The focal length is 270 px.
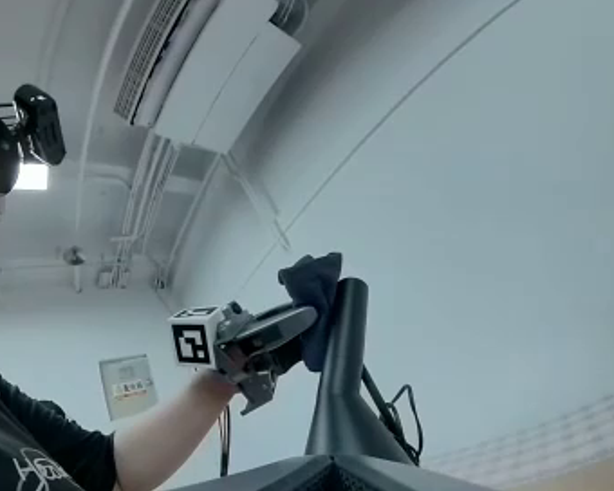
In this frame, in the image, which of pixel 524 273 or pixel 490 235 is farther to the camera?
pixel 490 235

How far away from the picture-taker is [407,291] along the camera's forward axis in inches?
42.37

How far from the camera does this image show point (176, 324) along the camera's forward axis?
319mm

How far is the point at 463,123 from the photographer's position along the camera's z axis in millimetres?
1016

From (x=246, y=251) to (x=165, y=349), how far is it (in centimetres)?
152.8

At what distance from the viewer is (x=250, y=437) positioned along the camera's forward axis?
5.909 ft

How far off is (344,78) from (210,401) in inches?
68.94

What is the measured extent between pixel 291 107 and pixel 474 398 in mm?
1996

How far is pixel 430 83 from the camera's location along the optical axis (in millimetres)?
1151

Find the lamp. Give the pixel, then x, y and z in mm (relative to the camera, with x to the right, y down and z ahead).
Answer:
(338, 387), at (30, 141, 245)

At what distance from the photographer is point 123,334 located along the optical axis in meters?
2.41

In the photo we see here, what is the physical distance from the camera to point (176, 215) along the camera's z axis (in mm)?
2611

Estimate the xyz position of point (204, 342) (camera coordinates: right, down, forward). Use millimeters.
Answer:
(-126, 112, 308)

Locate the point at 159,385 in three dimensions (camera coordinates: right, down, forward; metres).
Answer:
(-1.476, 1.273, 2.263)

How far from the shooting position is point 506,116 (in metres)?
0.89

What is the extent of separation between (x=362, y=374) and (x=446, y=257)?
33.72 inches

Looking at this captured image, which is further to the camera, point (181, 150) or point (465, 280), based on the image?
point (181, 150)

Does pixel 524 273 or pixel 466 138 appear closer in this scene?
pixel 524 273
